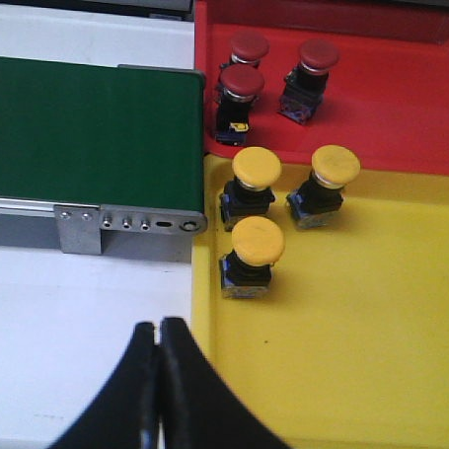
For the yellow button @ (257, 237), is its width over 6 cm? Nope.
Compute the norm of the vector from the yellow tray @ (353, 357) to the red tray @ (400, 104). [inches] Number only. 11.9
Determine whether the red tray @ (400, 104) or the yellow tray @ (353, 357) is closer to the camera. yellow tray
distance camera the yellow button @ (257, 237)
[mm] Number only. 338
